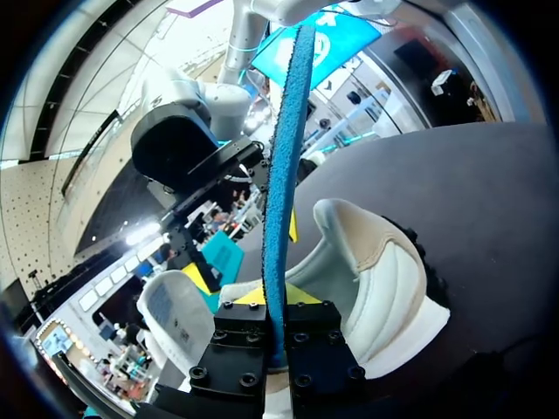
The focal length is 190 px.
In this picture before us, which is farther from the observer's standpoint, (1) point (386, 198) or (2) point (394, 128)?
(2) point (394, 128)

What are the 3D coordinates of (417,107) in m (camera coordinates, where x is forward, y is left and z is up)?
(1.106, -1.270, 0.963)

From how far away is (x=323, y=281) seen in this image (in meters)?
0.134

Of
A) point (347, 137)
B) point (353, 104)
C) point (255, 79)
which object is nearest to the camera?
point (255, 79)

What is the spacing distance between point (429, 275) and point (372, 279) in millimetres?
107

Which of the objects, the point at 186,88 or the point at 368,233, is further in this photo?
the point at 186,88

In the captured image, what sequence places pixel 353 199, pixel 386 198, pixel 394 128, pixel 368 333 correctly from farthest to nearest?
pixel 394 128, pixel 353 199, pixel 386 198, pixel 368 333

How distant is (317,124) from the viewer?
4534mm

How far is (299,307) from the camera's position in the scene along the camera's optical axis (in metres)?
0.082

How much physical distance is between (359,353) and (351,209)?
74 mm

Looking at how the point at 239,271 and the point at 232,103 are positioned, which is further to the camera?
the point at 239,271

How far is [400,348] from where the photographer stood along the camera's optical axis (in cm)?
7.4

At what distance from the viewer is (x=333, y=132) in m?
2.006

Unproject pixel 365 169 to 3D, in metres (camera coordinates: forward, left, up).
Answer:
(0.418, -0.219, 0.110)

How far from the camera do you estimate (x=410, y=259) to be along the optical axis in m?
0.078

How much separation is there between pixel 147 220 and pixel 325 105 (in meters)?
6.331

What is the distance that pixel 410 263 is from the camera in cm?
7.7

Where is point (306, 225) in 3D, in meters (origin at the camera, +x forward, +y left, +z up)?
(0.461, -0.070, -0.030)

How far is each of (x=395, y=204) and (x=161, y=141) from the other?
29.3 cm

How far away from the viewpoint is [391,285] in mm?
70

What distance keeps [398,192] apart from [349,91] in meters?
3.873

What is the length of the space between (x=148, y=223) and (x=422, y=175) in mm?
6491

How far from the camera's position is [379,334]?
0.211 ft
